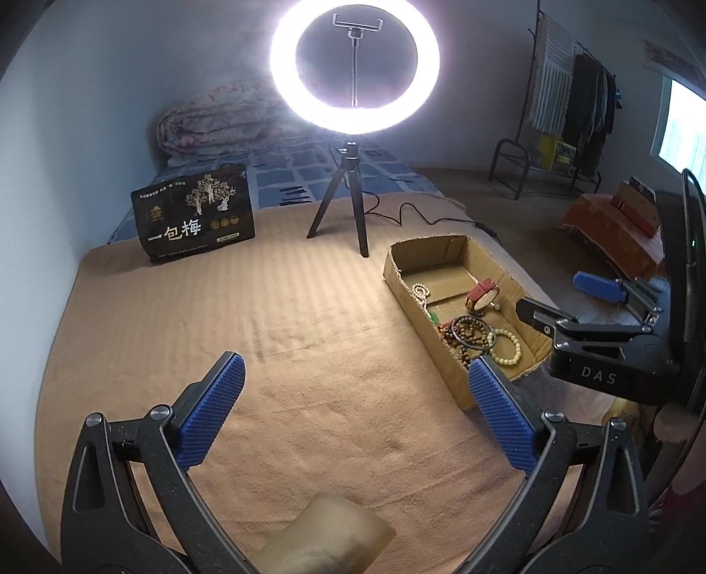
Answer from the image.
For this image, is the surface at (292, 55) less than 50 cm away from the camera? Yes
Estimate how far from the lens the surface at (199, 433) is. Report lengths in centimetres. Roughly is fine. I'd say 7 cm.
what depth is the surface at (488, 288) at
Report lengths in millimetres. Estimated at 358 mm.
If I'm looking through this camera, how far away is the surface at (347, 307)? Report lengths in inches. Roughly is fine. Roughly 16 in from the viewpoint.
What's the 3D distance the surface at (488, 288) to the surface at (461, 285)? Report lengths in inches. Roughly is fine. That's roughly 3 in.
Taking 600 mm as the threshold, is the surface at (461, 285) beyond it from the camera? No
